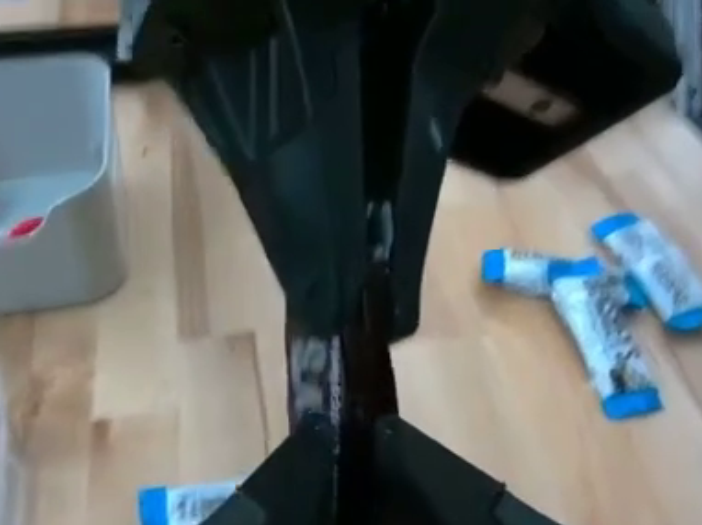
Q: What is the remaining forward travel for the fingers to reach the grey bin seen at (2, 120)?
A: 12.0 inches
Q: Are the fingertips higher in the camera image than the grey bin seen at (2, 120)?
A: no
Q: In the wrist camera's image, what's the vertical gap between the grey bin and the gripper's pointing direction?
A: up: 2.2 inches
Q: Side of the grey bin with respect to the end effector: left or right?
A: left
